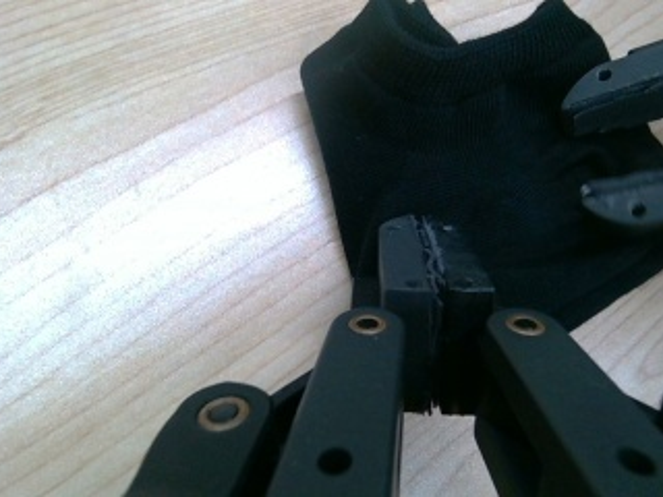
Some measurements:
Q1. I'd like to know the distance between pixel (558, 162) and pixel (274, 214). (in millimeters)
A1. 72mm

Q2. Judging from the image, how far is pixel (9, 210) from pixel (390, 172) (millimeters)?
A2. 85mm

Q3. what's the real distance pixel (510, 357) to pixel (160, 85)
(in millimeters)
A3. 104mm

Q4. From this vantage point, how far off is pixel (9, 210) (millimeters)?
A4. 104mm

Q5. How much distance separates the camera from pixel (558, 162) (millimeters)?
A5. 107mm

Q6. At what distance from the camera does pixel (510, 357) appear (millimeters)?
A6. 53mm

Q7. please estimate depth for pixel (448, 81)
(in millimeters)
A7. 97mm

